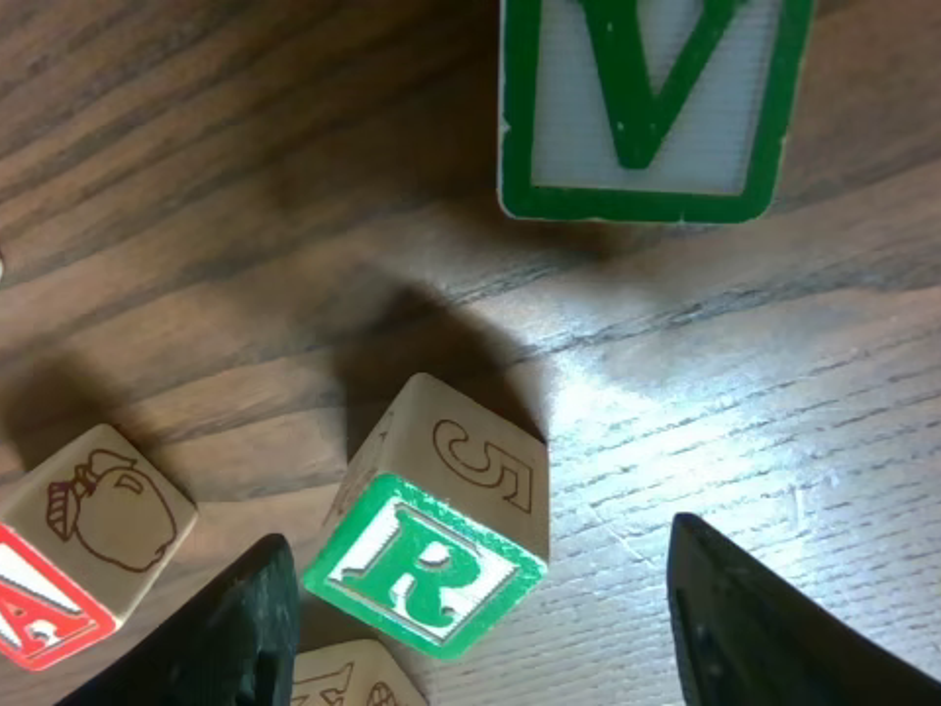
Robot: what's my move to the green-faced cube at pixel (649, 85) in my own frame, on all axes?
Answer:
Shift 19mm right, 69mm up and 2mm back.
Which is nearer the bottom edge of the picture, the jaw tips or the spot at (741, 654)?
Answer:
The spot at (741, 654) is nearer the bottom of the picture than the jaw tips.
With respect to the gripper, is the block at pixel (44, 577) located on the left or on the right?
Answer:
Left!
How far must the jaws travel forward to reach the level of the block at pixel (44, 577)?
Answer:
That'd be 11mm.
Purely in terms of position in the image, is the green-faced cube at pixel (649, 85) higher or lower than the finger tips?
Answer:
In the image, the green-faced cube at pixel (649, 85) appears higher than the finger tips.
